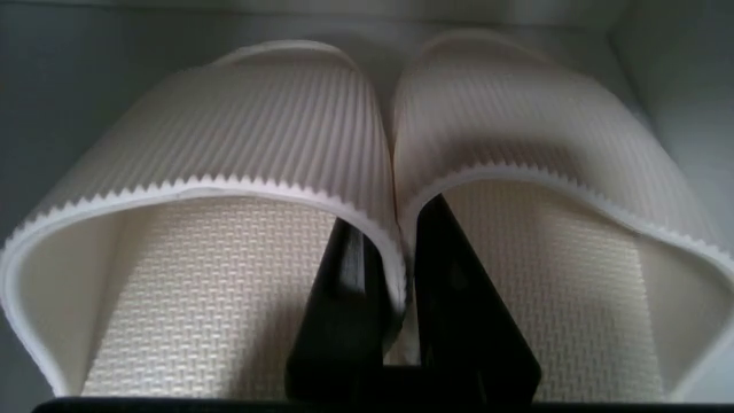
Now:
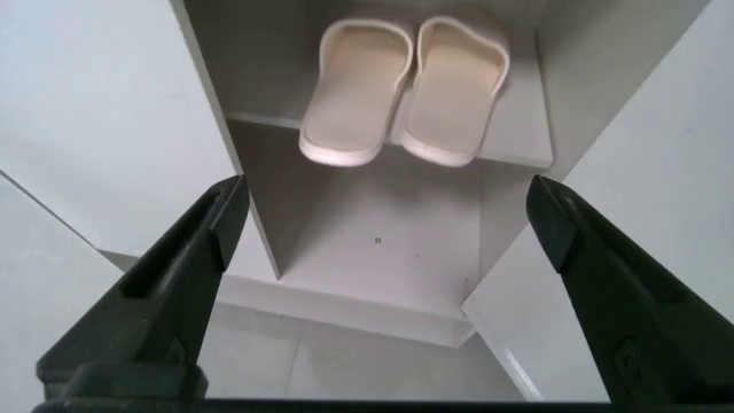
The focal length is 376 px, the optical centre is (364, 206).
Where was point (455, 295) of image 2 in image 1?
out of view
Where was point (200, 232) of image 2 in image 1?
on the gripper
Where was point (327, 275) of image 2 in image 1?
out of view
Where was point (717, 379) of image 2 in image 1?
on the gripper
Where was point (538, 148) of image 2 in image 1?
out of view
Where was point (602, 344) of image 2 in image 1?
on the gripper
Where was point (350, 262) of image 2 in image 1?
out of view
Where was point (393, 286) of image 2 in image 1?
out of view
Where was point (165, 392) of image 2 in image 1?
on the gripper
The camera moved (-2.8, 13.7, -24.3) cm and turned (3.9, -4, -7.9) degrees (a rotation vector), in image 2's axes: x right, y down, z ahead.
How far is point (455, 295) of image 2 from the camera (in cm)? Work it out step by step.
Match in image 1: out of view, so can't triangulate
Depth by eye ≈ 44.4 cm
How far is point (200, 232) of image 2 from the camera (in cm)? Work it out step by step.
Match in image 1: it moves with the camera, so can't triangulate
Depth by eye ≈ 9.2 cm
